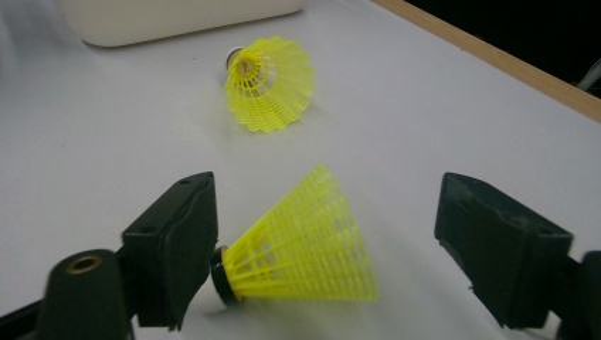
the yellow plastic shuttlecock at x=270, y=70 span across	6.2 cm.
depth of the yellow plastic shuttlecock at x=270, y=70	23.0 cm.
